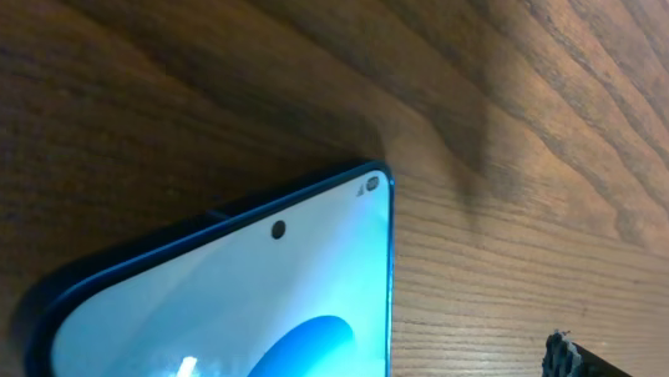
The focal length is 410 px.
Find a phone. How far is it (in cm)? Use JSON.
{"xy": [211, 338], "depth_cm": 8.0}
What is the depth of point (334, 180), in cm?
9.3
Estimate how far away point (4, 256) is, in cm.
7.2
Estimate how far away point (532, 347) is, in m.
0.17
